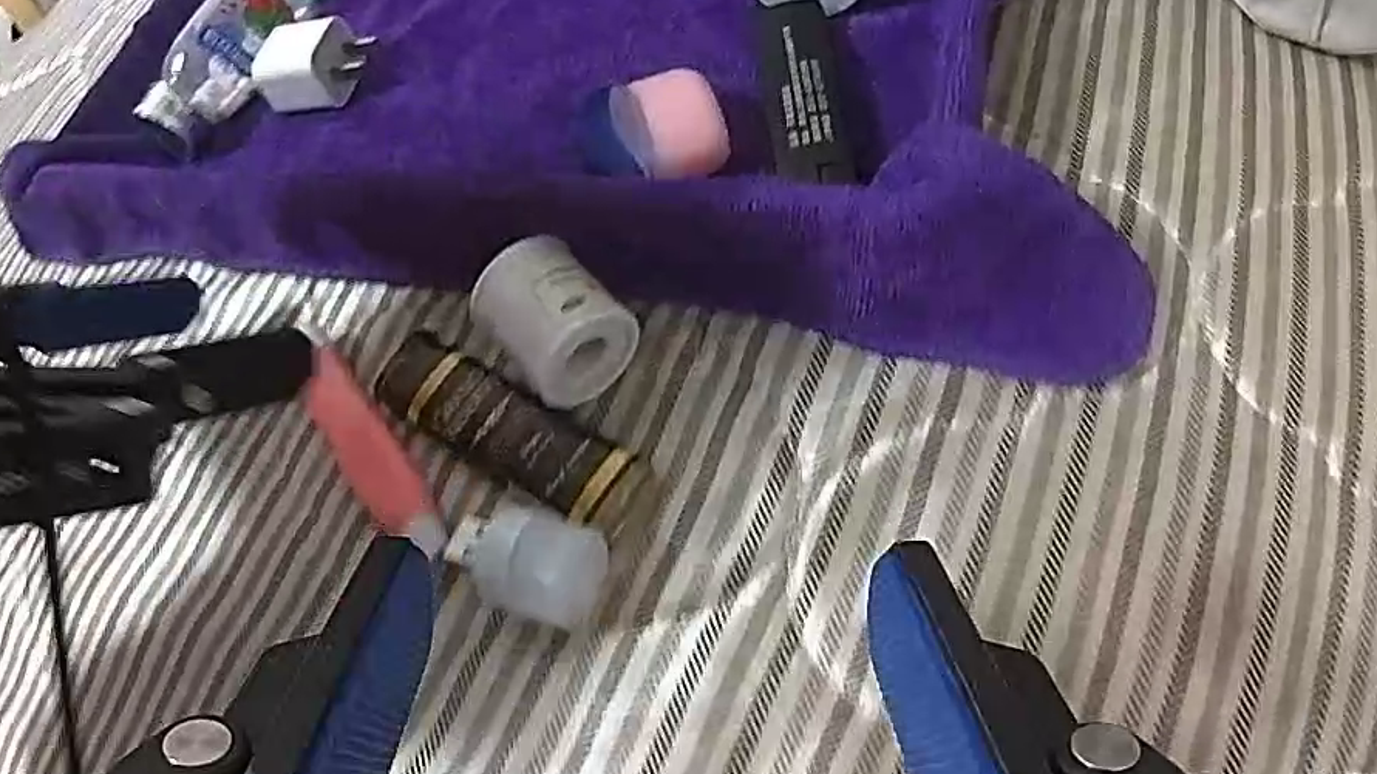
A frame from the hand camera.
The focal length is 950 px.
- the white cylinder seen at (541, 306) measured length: 41 mm
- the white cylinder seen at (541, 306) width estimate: 26 mm
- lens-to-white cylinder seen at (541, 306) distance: 215 mm
